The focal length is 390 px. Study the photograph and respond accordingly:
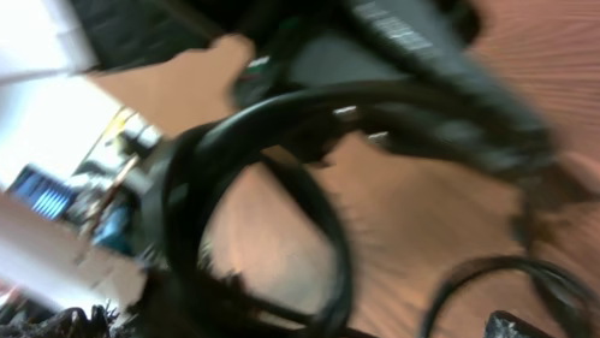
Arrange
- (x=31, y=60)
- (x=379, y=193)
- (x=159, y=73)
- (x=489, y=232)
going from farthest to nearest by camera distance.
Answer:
(x=159, y=73) → (x=379, y=193) → (x=489, y=232) → (x=31, y=60)

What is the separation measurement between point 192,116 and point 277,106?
0.85m

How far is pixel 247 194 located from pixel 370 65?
652mm

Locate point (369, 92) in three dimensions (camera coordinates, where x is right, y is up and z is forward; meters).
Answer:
(0.020, 0.022, 0.114)

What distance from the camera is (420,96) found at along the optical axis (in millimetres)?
111

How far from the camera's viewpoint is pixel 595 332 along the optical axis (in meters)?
0.23

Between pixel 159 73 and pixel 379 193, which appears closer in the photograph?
pixel 379 193

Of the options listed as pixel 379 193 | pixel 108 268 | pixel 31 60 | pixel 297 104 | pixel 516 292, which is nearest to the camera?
pixel 297 104

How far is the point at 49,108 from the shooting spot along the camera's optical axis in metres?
3.08

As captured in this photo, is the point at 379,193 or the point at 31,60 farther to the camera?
the point at 379,193

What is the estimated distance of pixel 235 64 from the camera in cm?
89.4

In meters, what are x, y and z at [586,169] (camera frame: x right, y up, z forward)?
(0.213, 0.000, 0.292)

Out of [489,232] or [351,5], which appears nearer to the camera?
[351,5]

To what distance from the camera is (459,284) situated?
311 mm

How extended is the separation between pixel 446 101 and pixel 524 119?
20 millimetres

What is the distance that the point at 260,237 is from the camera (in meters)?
0.61

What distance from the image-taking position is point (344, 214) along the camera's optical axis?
0.48m

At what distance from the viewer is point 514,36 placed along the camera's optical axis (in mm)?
445

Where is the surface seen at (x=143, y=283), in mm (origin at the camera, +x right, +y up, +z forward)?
(-157, -115, 384)

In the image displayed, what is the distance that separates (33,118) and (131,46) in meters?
3.52

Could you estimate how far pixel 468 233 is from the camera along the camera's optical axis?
334mm

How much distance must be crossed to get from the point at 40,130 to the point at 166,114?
283.1cm

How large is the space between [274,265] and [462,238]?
0.904ft
